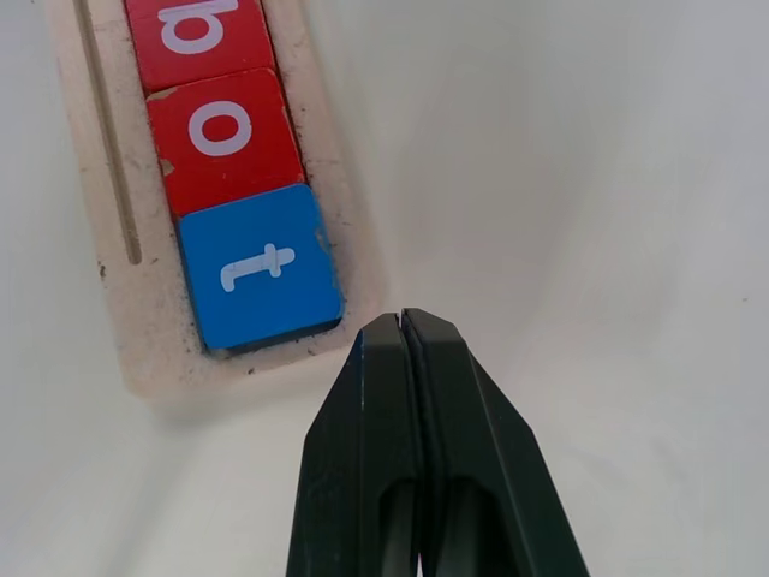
Q1. In a top-to-bottom list of what's in the photo, would the small red block at column 225, row 144 be placed after the blue block at column 257, row 257?
A1. no

Q2. Would a line sliding down from the top of the photo reach the blue block at column 257, row 257 before the small red block at column 225, row 144?
A2. no

Q3. Suppose someone pokes the small red block at column 225, row 144 so it slides right in the picture; does it go toward the centre or away from the centre of the frame?
A3. toward the centre

